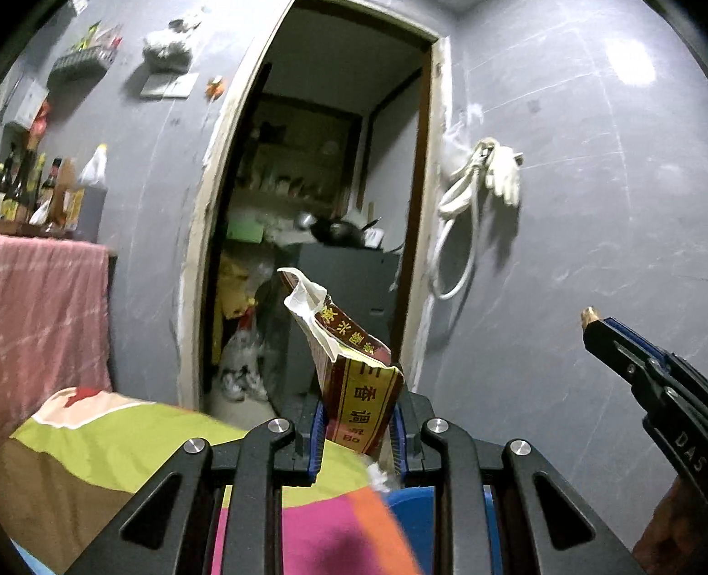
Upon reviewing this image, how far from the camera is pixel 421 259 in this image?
35.80 inches

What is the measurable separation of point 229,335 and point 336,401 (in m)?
1.664

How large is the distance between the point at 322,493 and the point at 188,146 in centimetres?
80.3

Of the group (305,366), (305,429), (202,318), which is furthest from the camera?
(305,366)

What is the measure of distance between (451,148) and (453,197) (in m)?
0.192

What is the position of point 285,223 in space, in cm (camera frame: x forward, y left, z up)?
(194.3, 49.7, 46.8)

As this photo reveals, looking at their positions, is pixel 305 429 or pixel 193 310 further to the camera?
pixel 193 310

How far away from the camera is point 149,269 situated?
1.890 feet

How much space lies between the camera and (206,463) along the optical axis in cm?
5.9

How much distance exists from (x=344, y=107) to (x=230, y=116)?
5.412 ft

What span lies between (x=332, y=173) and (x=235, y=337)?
54.27 inches

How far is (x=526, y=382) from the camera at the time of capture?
0.602 metres

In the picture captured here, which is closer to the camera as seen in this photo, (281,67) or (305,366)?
(305,366)

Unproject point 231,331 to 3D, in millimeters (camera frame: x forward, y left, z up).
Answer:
(1565, 741, -260)

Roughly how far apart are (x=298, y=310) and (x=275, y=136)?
2.164 metres

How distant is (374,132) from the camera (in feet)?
6.131

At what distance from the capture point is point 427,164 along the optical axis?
91.9 centimetres

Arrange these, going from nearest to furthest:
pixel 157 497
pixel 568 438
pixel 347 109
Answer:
pixel 157 497
pixel 568 438
pixel 347 109

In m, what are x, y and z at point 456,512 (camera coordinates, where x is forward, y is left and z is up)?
(0.042, -0.022, -0.048)

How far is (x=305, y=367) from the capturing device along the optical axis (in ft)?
3.720

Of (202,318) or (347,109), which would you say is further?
(347,109)

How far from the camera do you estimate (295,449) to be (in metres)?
0.070

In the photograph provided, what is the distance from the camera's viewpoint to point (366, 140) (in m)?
1.949
